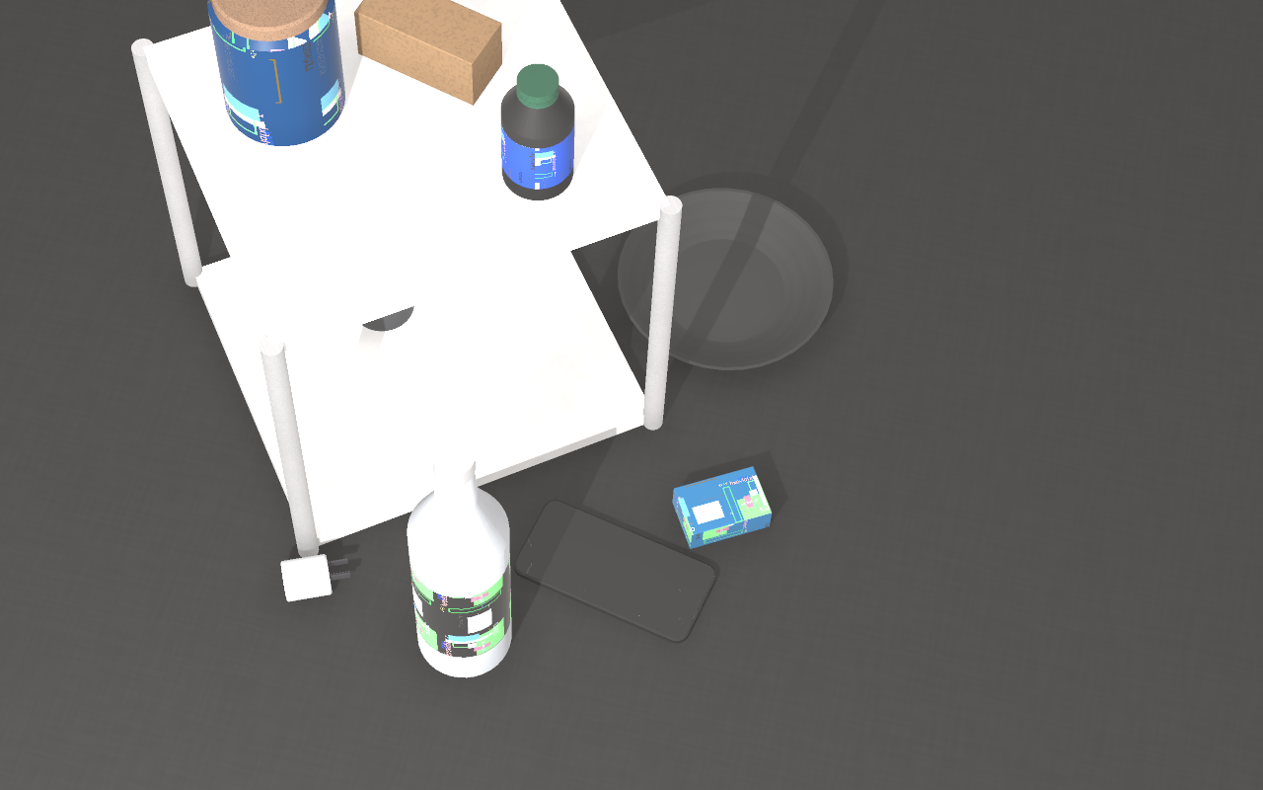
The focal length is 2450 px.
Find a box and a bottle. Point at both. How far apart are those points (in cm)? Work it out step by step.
Box: pixel (432, 43), depth ≈ 180.6 cm
Bottle: pixel (537, 134), depth ≈ 173.4 cm
Offset across the image ≈ 10.9 cm
Depth offset = 180.6 - 173.4 = 7.2 cm
Distance = √(offset across the image² + depth offset²) = √(10.9² + 7.2²) = 13.1 cm
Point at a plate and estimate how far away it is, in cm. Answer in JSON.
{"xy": [733, 279], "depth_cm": 215.4}
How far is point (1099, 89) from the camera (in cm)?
227.7
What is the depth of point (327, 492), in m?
2.025
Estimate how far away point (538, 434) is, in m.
2.059
